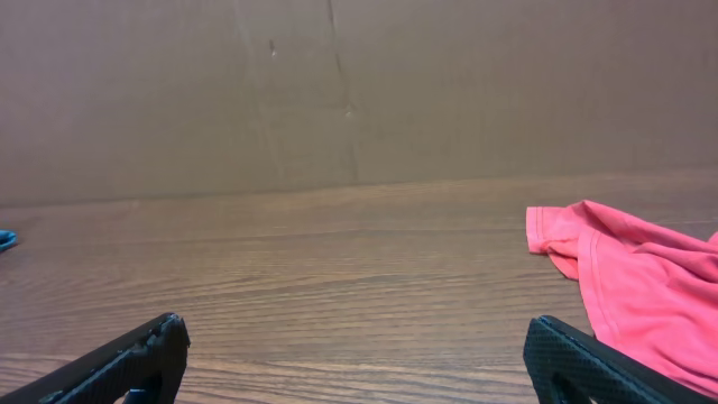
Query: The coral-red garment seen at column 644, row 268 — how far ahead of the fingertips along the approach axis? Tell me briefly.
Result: Looks like 21.0 centimeters.
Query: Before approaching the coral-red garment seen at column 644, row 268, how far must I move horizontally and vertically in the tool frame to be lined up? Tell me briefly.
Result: It's 26.8 centimeters to the right and 12.7 centimeters down.
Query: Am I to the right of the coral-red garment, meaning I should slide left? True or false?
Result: False
